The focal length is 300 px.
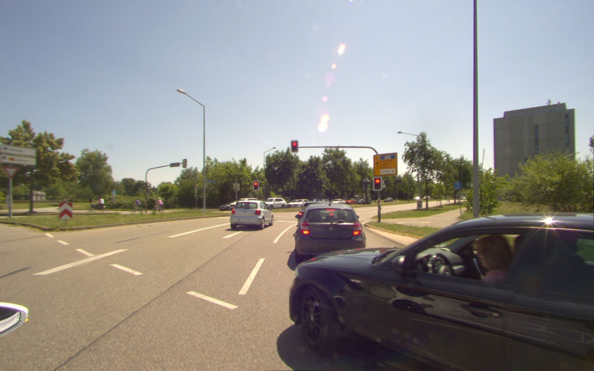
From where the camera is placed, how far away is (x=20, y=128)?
1376 inches

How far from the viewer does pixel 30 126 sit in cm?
3612

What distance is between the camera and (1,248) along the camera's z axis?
8709 millimetres

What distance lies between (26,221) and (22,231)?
3426mm

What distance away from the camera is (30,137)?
116 ft

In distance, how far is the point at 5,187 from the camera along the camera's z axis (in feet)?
141

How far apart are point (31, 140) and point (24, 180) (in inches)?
249

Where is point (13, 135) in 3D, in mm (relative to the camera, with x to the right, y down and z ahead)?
(-31713, -5983, 33870)

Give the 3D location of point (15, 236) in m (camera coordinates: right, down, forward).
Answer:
(-10.42, 1.63, 11.22)

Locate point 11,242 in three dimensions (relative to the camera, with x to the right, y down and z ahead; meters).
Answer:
(-9.42, 1.61, 10.01)

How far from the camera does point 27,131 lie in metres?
35.6

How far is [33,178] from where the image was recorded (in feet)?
118

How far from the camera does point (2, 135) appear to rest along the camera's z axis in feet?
113

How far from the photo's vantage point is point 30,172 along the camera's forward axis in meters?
36.5

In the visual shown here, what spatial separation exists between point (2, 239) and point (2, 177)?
111ft
